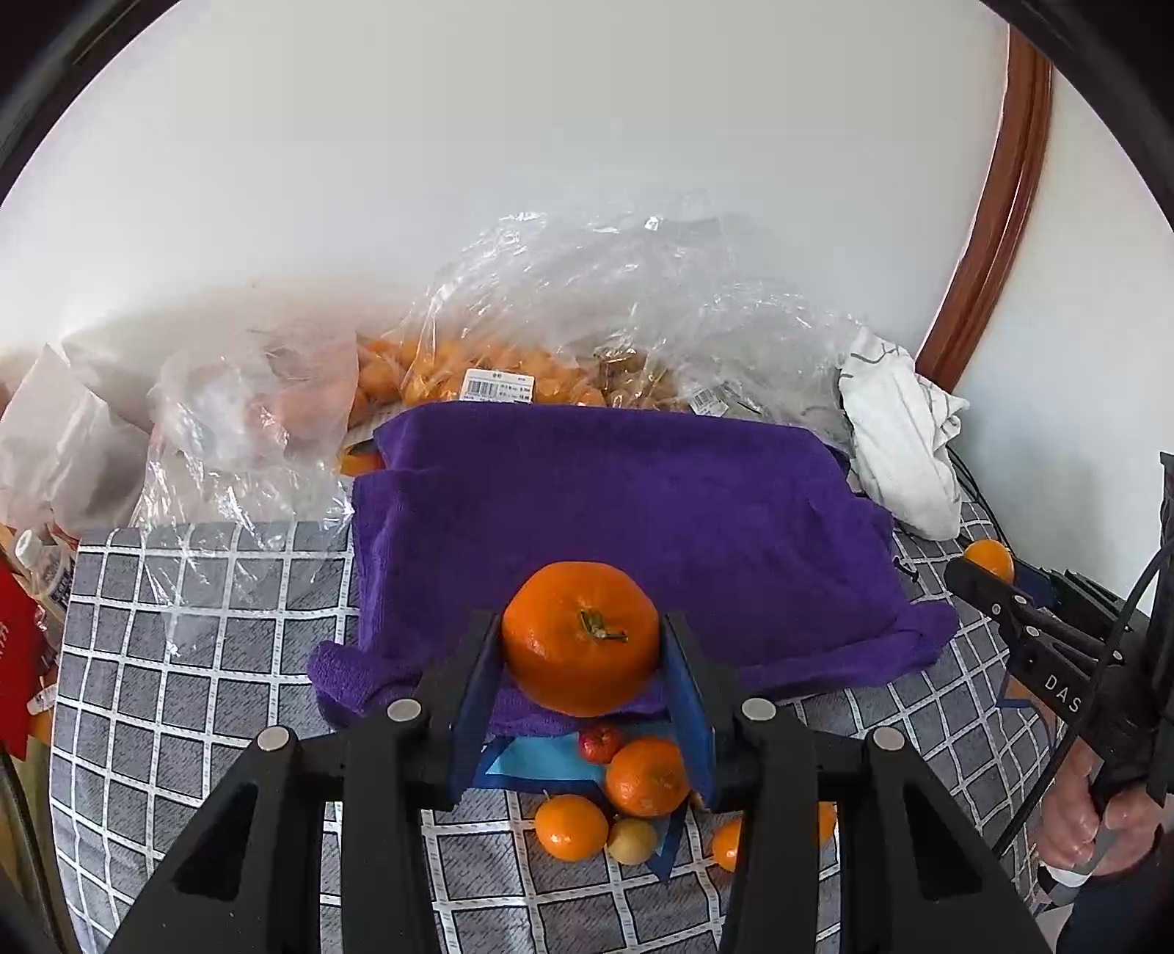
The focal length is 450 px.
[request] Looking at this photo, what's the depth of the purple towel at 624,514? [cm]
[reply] about 30.7 cm
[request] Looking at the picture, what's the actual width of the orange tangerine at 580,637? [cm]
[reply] about 3.8 cm
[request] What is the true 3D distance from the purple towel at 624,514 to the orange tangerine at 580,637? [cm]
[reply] about 20.9 cm
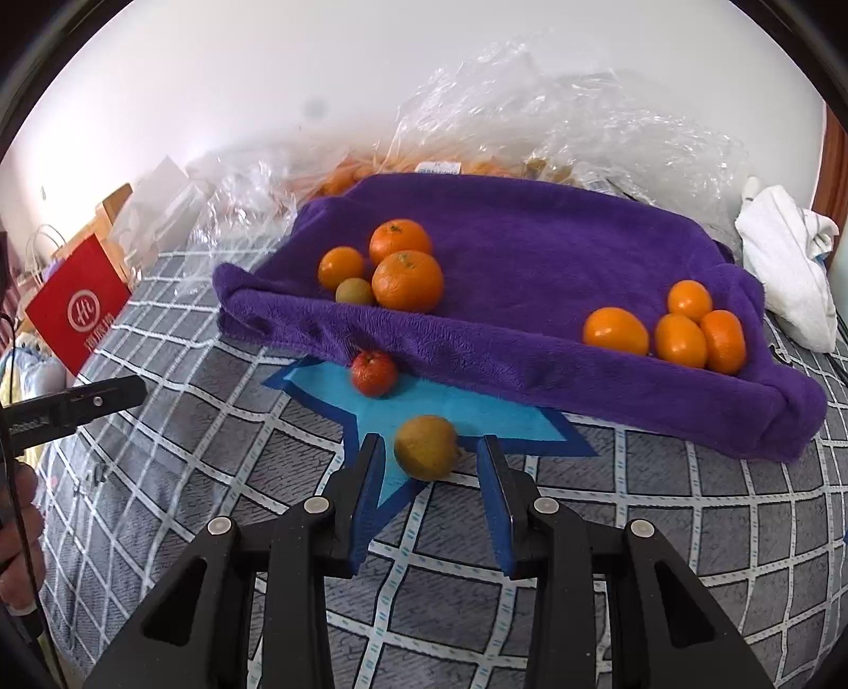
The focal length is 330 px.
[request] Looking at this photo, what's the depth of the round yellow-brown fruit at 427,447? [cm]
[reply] about 12.3 cm
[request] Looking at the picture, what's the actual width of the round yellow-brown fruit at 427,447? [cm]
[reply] about 2.6 cm
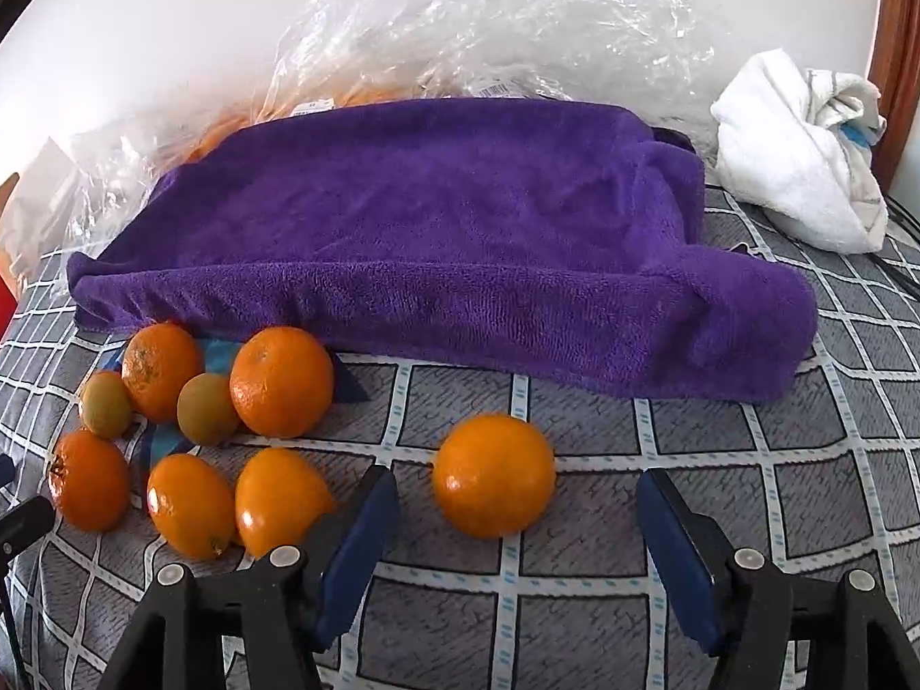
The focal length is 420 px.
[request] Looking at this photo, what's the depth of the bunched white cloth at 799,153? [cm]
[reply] about 18.1 cm
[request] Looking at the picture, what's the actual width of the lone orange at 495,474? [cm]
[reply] about 3.4 cm
